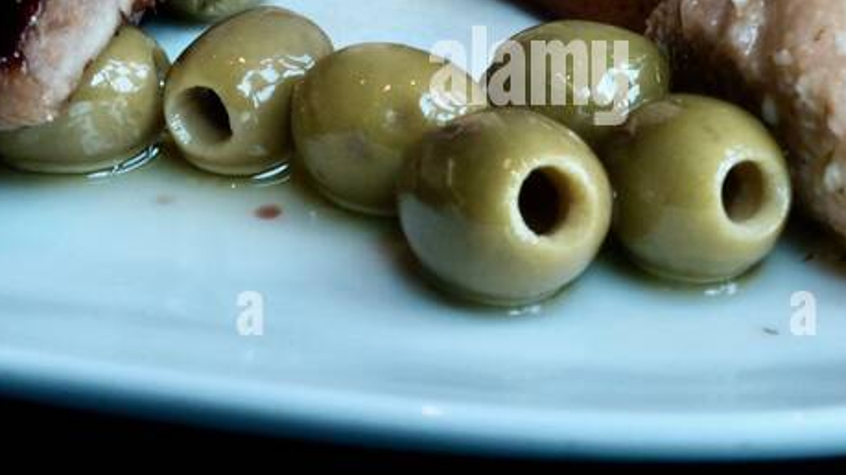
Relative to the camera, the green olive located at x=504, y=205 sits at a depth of 8.4 inches.
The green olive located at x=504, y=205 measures 0.8 inches across.
